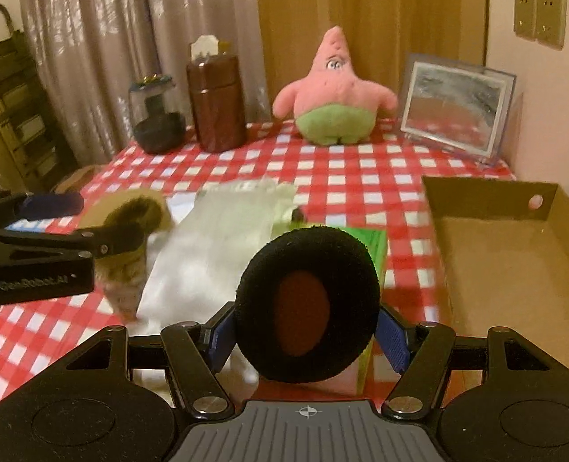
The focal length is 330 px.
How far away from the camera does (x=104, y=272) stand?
0.840 ft

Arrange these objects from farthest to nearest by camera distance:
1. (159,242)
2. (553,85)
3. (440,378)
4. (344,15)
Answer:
(344,15), (553,85), (159,242), (440,378)

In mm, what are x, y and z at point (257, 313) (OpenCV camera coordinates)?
(-11, 33, 131)

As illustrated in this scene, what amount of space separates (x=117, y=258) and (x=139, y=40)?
1.639 m

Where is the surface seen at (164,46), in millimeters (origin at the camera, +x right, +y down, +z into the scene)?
(-636, -947, 1443)

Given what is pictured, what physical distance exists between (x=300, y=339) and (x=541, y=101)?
52.5 cm

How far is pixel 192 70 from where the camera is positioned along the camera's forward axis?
1.909ft

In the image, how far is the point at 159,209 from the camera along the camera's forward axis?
255 millimetres

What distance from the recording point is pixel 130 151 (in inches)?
28.51

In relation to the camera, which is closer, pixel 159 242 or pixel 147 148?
pixel 159 242

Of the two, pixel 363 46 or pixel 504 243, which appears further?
pixel 363 46

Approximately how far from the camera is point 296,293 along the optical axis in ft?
0.431

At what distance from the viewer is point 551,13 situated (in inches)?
11.02

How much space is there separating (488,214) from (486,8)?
494mm

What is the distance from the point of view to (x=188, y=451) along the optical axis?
48 millimetres

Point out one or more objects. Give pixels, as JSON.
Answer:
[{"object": "black foam ring", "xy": [307, 304]}]

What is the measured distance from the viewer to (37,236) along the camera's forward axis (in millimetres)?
130

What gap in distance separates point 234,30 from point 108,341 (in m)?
1.665
